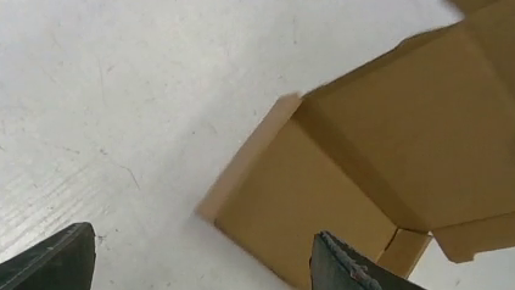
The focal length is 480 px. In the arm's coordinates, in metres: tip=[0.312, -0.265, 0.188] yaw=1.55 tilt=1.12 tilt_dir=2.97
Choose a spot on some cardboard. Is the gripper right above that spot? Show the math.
Cardboard: at (412, 148)
Where the gripper would land: (133, 262)
Error right in the image: about 0.136 m
Error up in the image: about 0.060 m
Image right, in the arm's axes = (cos(yaw), sin(yaw)) = (cos(1.55), sin(1.55)) = (0.021, 1.000)
Image up, in the arm's axes = (-sin(yaw), cos(yaw)) = (-1.000, 0.021)
Move = error right * image right + error up * image up = 0.136 * (0.021, 1.000) + 0.060 * (-1.000, 0.021) = (-0.057, 0.137) m
Target = tip + move = (0.312, -0.265) + (-0.057, 0.137) = (0.255, -0.128) m
Length of the move = sqrt((-0.057)^2 + 0.137^2) = 0.148 m
Lined up (within 0.02 m)? 0.148 >= 0.02, so no
